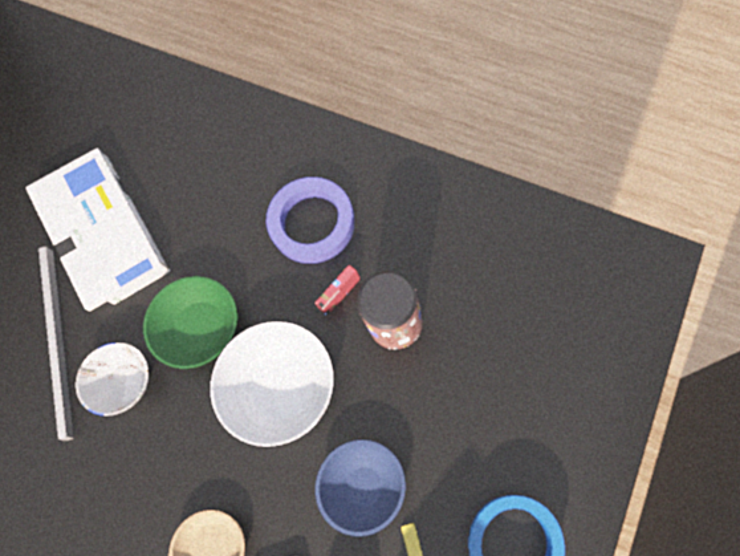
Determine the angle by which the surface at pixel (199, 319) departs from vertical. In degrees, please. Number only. 90
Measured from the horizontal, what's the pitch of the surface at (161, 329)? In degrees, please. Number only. 52
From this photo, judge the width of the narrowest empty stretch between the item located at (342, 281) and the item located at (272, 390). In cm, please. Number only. 3.5
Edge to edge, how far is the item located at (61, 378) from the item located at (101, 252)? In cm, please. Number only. 1.5
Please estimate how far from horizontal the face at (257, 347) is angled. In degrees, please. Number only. 52
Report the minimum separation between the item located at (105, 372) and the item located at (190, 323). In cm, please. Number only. 1.1
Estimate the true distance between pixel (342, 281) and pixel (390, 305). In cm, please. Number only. 11.9
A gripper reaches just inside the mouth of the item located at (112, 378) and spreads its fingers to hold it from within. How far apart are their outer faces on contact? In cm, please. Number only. 8.0
